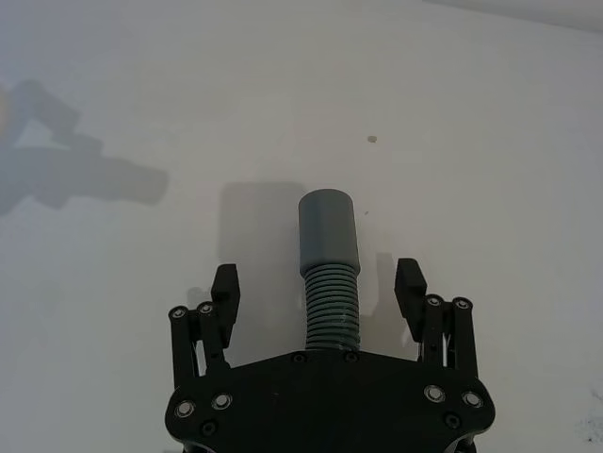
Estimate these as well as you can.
the spot at pixel [471, 64] distance from viewpoint:
25.9 centimeters
the spot at pixel [554, 382] distance from viewpoint:
17.6 centimeters
the spot at pixel [195, 299] distance from viewpoint:
18.9 centimeters
the spot at pixel [121, 359] distance from viewpoint:
17.7 centimeters
the spot at pixel [585, 210] distance from viewpoint:
20.6 centimeters
the spot at pixel [247, 215] distance from viewpoint:
20.9 centimeters
the spot at pixel [121, 359] to the spot at pixel [487, 67] dist:
29.0 centimeters
viewer distance to the spot at pixel [487, 67]:
25.7 centimeters
